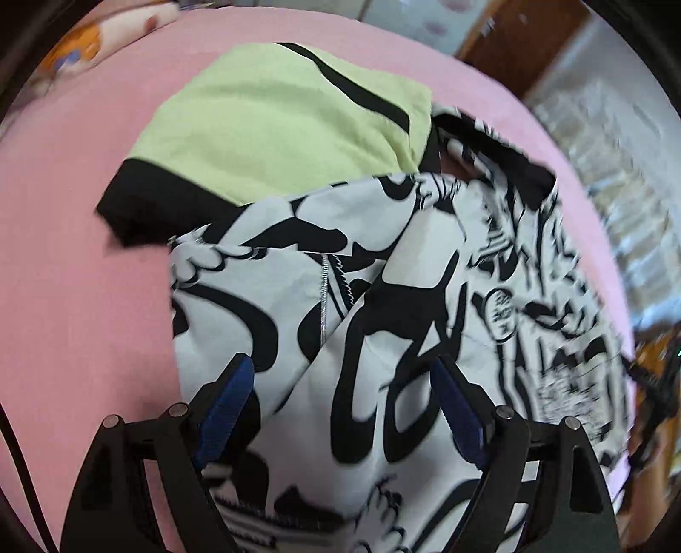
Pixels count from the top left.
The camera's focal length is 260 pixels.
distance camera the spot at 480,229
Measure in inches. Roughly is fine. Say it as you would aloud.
eight inches
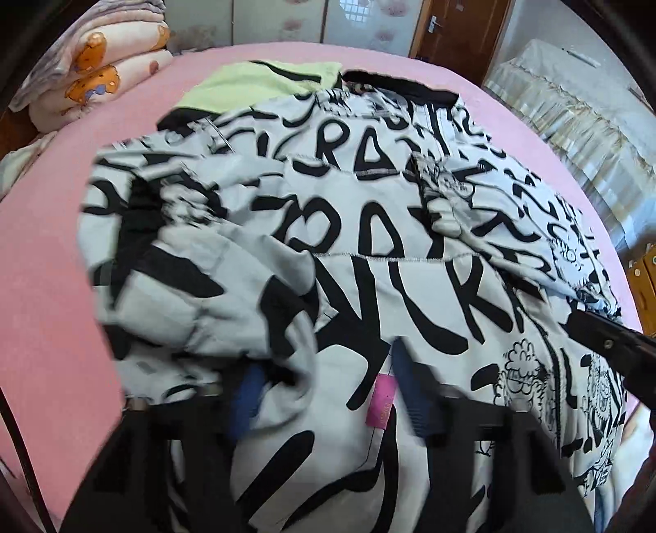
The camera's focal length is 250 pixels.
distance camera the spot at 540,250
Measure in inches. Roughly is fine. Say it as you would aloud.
eight inches
